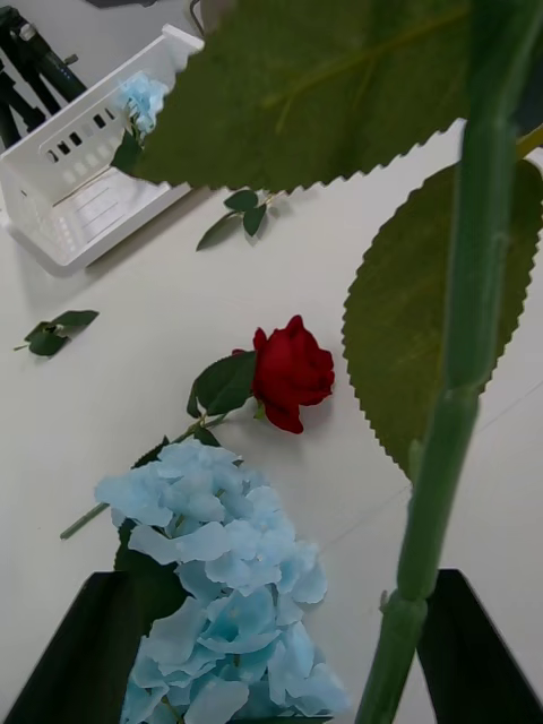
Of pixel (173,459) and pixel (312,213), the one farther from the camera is pixel (312,213).
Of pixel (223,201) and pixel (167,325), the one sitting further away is pixel (223,201).
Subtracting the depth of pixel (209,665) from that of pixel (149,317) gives 29.6 centimetres.
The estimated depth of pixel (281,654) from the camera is 26.0 centimetres.
